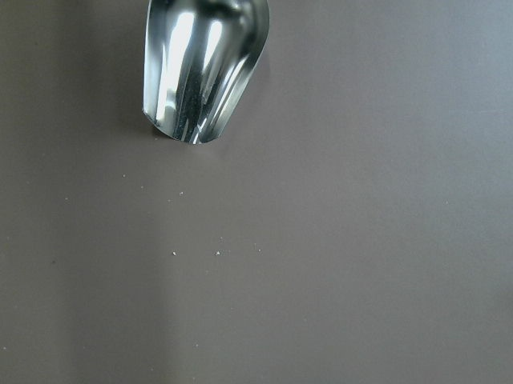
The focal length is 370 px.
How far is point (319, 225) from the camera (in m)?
0.342
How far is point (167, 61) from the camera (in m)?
0.302
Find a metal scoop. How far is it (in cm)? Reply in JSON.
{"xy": [203, 43], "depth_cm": 30.7}
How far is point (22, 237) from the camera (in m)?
0.324
